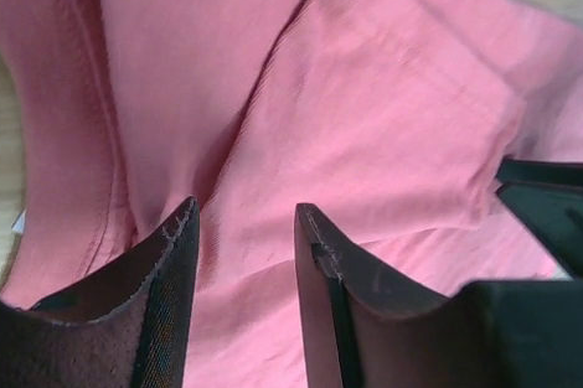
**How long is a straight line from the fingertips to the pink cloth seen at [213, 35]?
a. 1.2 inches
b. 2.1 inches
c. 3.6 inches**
b

